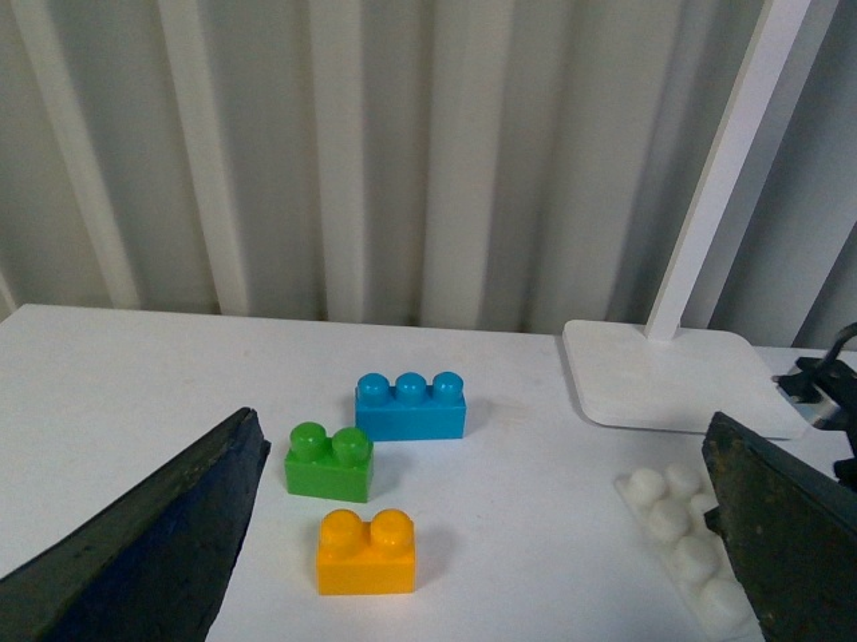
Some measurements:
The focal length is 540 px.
vertical error from the gripper axis to the small orange-yellow two-stud plastic brick, wrist view: Down: 23.1 cm
distance from camera to the small orange-yellow two-stud plastic brick: 34.1 cm
tool tip to the blue block along axis: 28.6 cm
the blue block lateral side relative to the gripper: Left
the small orange-yellow two-stud plastic brick L-R distance from jaws: Left: 4.8 cm
